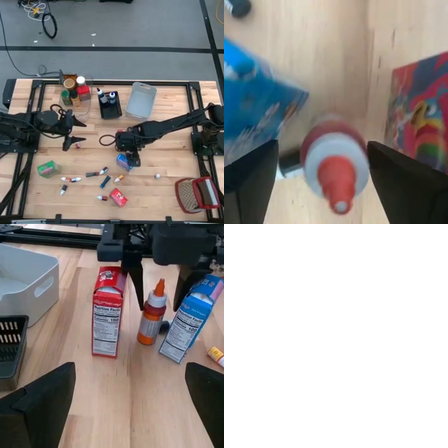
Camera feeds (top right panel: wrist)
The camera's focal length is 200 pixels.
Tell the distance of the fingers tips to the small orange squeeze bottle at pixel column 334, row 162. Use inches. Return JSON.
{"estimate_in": 1.1}
